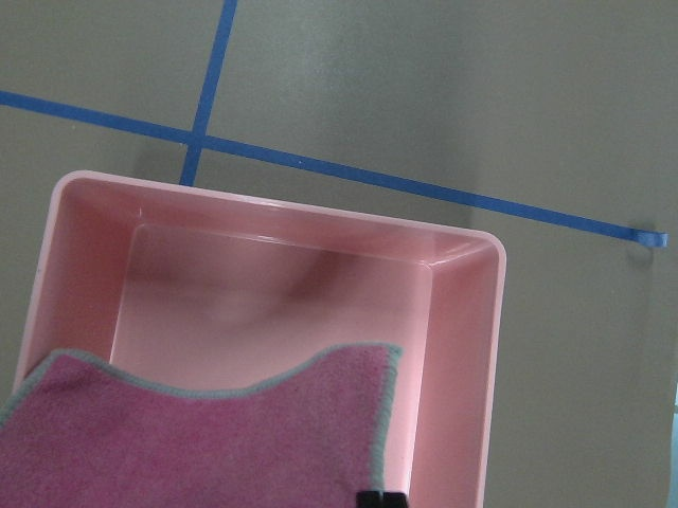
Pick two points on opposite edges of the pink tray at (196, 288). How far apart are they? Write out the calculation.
Real size ≈ 24.7 cm
Opposite edges: (31, 305), (493, 376)
Apparent size = sqrt((493 - 31)^2 + (376 - 305)^2) = 467 px
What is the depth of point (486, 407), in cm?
26.8
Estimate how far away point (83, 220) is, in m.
0.28
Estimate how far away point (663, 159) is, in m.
0.40
